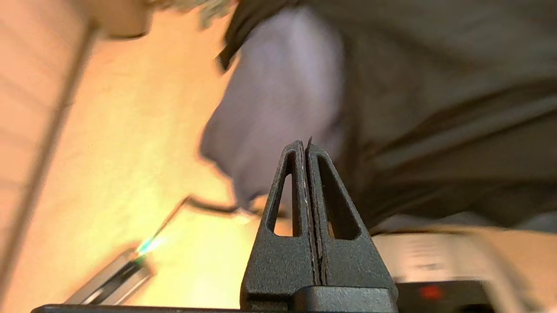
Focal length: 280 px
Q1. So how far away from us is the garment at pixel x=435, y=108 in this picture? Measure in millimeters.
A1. Approx. 311 millimeters.

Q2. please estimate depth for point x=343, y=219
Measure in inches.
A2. Approx. 3.8 inches.

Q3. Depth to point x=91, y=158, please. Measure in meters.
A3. Approx. 1.042 meters.

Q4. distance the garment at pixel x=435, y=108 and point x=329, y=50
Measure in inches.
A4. Approx. 5.7 inches.

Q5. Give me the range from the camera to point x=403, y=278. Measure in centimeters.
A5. Approx. 57.6 centimeters.

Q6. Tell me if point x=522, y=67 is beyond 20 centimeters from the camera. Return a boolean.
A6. True

